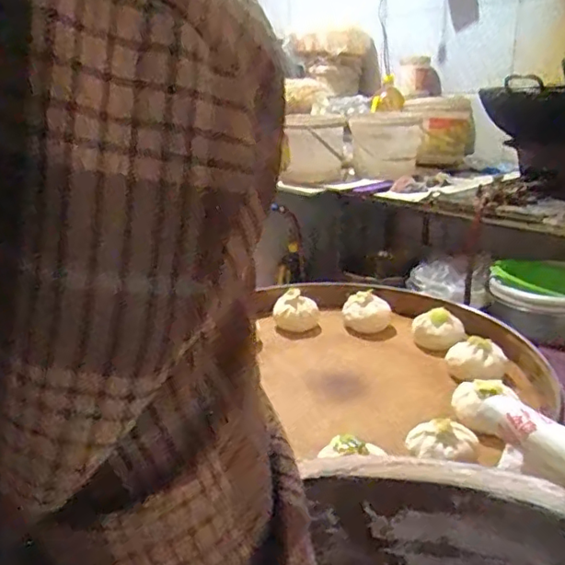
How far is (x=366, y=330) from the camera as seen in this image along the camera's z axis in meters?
0.850

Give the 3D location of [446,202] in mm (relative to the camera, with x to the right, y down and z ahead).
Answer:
(423, -205, 1484)

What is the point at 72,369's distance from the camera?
0.507ft

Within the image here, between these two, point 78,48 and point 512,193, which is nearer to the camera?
point 78,48

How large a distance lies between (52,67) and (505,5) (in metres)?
1.771

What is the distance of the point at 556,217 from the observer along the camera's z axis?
1.231 m

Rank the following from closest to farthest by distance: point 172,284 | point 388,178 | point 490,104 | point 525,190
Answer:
point 172,284
point 525,190
point 490,104
point 388,178

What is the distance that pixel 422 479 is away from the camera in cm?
40.8

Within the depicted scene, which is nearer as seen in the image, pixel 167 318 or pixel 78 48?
pixel 78 48

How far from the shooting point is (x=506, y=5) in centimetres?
160.3

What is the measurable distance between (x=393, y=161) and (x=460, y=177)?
0.707 ft

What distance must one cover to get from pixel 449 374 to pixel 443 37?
1.514 m

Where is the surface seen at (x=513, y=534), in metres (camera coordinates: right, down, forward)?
(0.150, 0.163, 0.374)

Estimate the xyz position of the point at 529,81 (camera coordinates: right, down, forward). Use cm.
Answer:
(60.9, -49.5, 142.1)

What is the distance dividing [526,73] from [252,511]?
1.506m

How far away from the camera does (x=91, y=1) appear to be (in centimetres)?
13.7

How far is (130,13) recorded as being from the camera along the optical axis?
0.141 metres

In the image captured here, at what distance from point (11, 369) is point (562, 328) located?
4.528ft

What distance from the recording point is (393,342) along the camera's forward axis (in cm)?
80.7

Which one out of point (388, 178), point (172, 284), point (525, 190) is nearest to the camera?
point (172, 284)

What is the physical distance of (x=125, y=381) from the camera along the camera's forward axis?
0.158 metres

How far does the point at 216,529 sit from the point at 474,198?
135.0 cm

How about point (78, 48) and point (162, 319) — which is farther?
point (162, 319)
